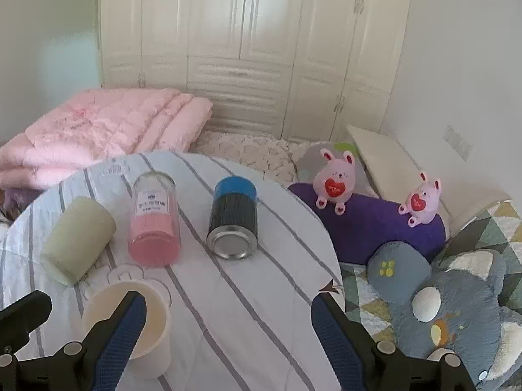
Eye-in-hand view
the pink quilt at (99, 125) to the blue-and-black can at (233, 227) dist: 105.0cm
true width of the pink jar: 6.0cm
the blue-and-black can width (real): 5.9cm
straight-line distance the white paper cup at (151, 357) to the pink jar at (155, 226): 16.0cm
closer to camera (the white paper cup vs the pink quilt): the white paper cup
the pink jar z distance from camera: 29.7cm
